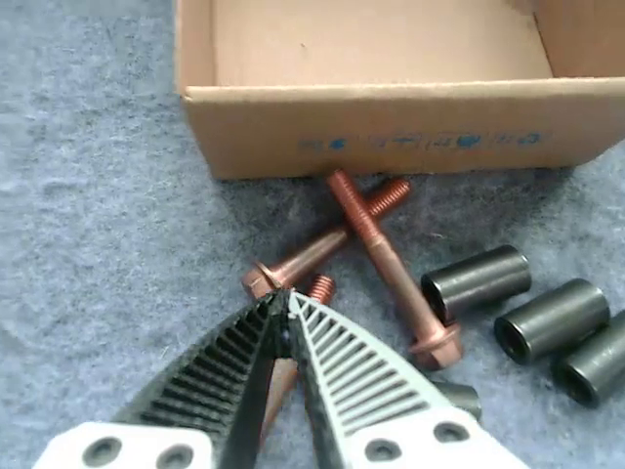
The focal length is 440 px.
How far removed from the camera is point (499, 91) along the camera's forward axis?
12.6cm

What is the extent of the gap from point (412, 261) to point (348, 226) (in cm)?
2.8

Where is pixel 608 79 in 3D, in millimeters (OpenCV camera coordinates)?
(88, -46, 130)

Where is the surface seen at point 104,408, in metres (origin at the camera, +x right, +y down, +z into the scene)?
(-0.069, 0.058, 0.148)

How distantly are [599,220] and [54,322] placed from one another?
209mm

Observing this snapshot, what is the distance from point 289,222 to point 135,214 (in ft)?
0.194

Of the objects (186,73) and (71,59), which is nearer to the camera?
(186,73)

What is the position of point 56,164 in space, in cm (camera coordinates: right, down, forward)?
(-10.1, -2.8, 17.5)

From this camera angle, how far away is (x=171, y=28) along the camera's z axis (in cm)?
19.8

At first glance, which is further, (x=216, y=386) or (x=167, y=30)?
(x=167, y=30)

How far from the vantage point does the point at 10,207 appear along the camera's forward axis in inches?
6.66

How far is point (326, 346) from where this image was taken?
0.106 meters

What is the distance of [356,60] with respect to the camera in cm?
19.2

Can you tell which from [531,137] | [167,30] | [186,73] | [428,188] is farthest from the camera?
[167,30]

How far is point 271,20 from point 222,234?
0.332 ft

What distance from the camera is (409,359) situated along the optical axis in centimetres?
15.6

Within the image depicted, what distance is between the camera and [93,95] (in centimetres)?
18.6

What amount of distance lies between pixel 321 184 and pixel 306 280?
4.0 centimetres

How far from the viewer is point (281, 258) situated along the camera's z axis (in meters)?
0.165

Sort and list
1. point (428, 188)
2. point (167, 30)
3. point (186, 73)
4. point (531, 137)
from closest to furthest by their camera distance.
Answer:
point (186, 73) → point (531, 137) → point (428, 188) → point (167, 30)

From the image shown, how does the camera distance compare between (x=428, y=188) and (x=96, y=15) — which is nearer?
(x=428, y=188)

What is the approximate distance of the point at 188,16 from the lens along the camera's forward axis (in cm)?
14.4

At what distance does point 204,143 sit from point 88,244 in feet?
0.210
